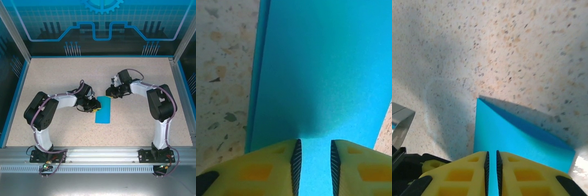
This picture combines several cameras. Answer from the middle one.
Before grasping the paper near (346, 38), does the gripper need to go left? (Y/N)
N
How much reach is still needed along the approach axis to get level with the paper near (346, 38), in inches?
1.0 in
